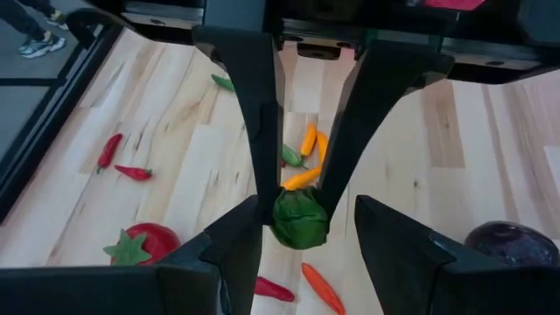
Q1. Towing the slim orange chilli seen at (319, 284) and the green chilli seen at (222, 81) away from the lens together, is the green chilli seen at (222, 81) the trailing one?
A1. No

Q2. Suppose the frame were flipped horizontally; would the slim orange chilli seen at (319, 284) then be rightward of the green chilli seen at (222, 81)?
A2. No

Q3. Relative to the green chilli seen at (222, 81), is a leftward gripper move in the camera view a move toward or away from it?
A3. Toward

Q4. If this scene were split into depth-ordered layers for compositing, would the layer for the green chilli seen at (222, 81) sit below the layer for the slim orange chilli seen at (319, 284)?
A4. Yes

